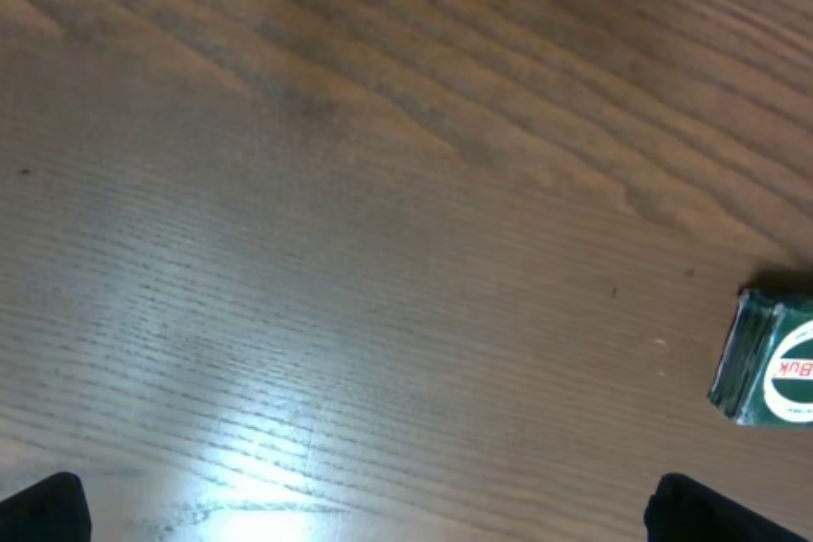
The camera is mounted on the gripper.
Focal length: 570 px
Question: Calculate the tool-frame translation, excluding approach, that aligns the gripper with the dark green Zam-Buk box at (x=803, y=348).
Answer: Right by 0.20 metres; down by 0.06 metres.

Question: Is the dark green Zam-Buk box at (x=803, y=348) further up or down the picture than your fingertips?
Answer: Up.

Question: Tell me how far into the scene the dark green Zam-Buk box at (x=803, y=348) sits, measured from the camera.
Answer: 0.26 metres.

